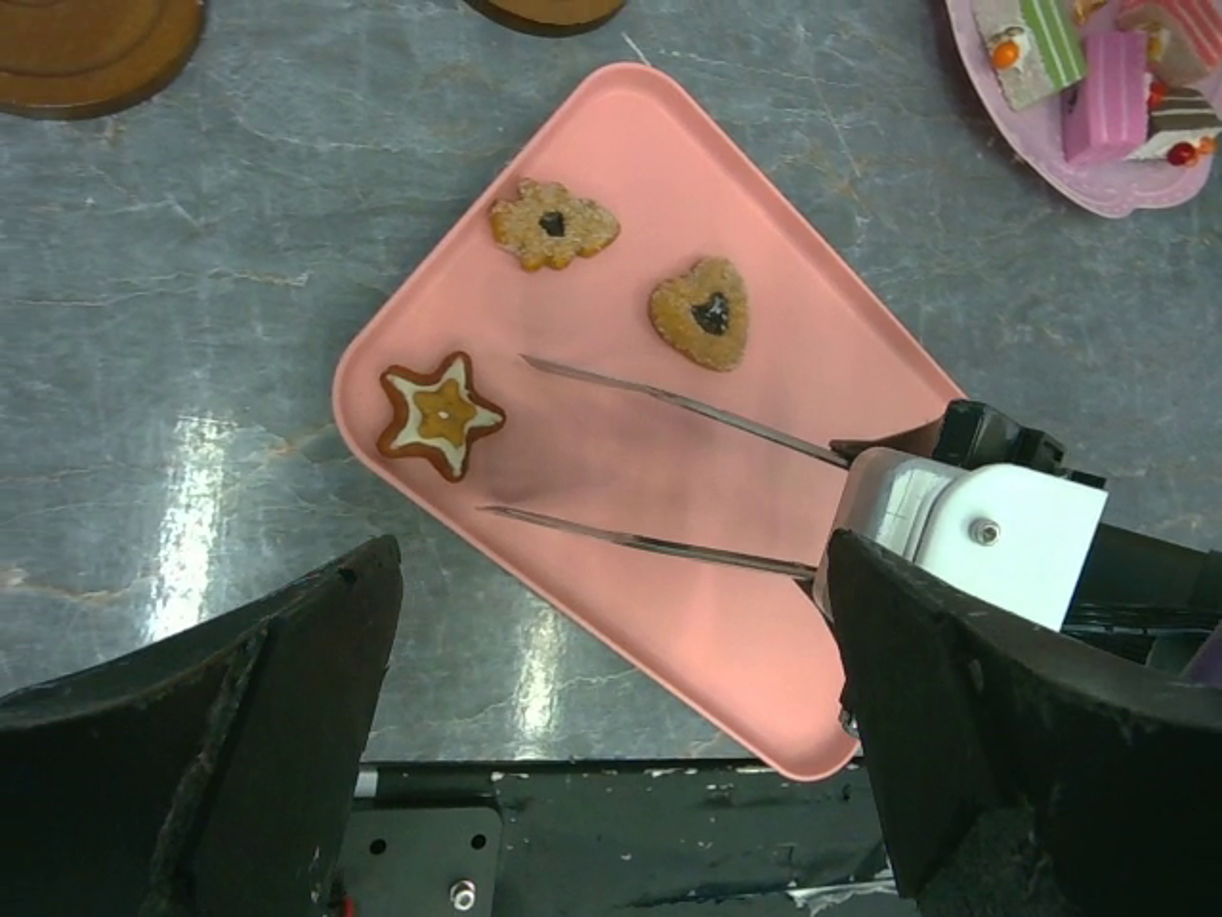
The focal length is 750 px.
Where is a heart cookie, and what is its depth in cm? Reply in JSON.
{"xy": [697, 310], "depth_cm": 34.4}
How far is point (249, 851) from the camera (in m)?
0.091
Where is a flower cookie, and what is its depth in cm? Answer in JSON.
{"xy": [443, 415], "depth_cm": 29.5}
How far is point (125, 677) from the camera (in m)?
0.082
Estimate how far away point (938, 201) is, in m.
0.418
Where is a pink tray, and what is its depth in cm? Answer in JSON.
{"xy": [736, 640], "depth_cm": 36.3}
